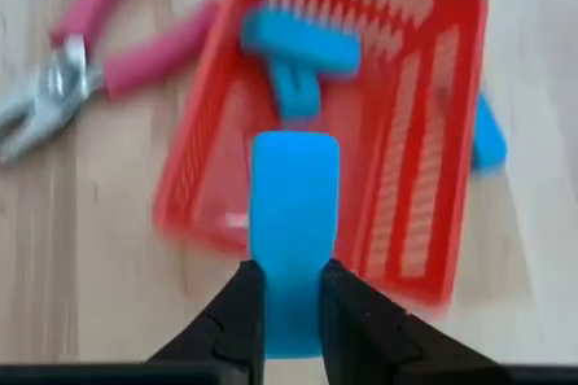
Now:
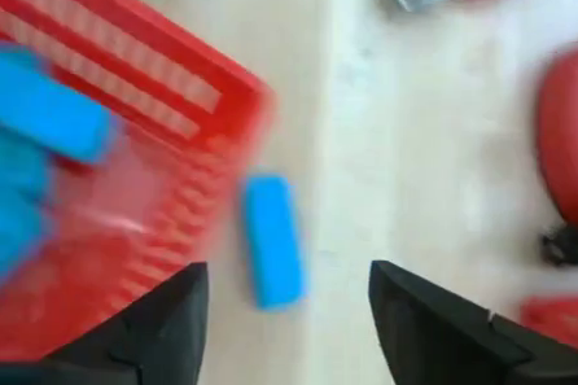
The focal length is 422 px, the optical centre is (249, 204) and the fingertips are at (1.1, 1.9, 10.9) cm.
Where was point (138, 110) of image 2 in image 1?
[365, 40]
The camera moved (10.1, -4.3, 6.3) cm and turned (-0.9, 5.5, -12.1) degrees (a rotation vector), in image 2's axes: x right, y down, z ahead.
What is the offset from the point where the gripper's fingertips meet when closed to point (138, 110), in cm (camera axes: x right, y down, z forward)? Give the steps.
In image 1: (365, 40)
Lens distortion: small
With the camera's turn undone = (365, 40) rotated by (0.9, -5.5, 12.1) degrees = (355, 60)
Shift in x = 355 - 138 = 217 px
Pixels from centre = 355 - 249 = 106 px
Depth = (focal length · move right - pixels from centre · move ahead) / shift = (422 · 10.1 - 106 · 6.3) / 217 = (4262.2 - 667.8) / 217 = 3594.4 / 217 = 16.6 cm
Right of the camera = (x - centre x) · depth / focal length = (138 - 249) · 16.6 / 422 = -4.4 cm
Down from the camera = (y - centre y) · depth / focal length = (110 - 204) · 16.6 / 422 = -3.7 cm
From the fingertips = (right, down, depth) - fingertips = (-4.4, -3.7, 16.6) - (1.1, 1.9, 10.9) = (-5.5, -5.6, 5.7) cm
Between the fingers? no
